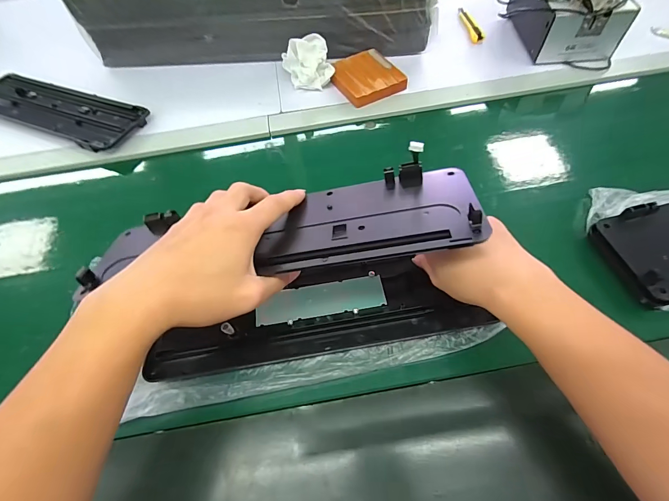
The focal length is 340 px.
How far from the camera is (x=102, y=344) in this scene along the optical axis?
0.199m

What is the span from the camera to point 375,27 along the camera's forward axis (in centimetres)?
59.1

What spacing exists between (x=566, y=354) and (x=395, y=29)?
0.578 m

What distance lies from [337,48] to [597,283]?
0.550m

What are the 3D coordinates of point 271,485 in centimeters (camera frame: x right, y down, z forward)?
(-5.4, 20.0, 29.0)

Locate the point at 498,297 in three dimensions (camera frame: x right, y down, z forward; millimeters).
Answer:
(124, 35, 259)

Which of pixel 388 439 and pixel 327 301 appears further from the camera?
pixel 327 301

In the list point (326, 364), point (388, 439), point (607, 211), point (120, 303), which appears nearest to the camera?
point (120, 303)

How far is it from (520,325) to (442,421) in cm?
11.9

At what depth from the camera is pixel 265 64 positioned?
24.89 inches

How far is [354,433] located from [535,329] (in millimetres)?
176

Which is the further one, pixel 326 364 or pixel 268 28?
pixel 268 28

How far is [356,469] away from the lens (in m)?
0.292

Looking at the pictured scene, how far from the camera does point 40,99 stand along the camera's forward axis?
23.46 inches

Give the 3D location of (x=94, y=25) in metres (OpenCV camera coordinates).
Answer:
(-0.420, -0.394, 0.601)

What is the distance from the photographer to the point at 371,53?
0.597m

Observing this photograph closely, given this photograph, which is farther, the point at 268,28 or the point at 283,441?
the point at 268,28

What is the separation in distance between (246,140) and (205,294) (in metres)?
0.393

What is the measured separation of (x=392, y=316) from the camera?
1.194 feet

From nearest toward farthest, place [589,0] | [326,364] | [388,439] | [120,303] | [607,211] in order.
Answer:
1. [120,303]
2. [388,439]
3. [326,364]
4. [607,211]
5. [589,0]

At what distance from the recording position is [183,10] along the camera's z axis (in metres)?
0.577

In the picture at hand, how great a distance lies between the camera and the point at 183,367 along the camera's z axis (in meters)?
0.350

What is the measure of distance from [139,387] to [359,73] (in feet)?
1.766
